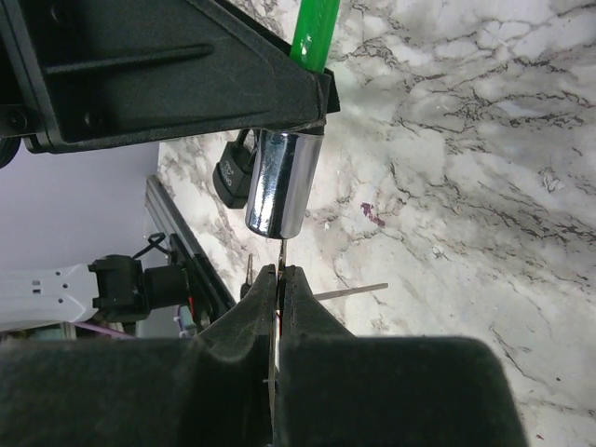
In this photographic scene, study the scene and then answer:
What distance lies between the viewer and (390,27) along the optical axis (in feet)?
0.743

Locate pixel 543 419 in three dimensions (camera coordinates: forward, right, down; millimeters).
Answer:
(172, 116, 92)

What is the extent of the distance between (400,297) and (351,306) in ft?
0.164

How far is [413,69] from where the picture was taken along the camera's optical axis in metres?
0.216

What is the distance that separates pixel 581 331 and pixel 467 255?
6.0 cm

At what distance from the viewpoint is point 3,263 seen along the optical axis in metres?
0.694

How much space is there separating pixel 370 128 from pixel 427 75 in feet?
0.168

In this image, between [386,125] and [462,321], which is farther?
[386,125]

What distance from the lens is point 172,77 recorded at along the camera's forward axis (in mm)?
112

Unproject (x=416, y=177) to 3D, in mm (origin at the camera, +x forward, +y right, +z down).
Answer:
(220, 70, -29)

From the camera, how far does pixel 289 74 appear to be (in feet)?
0.347

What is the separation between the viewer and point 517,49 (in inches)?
6.65

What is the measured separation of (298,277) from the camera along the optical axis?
127mm

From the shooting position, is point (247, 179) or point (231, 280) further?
point (231, 280)

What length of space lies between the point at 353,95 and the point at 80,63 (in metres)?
0.189

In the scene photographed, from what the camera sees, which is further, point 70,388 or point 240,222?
point 240,222

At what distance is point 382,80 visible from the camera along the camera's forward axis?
23.5cm
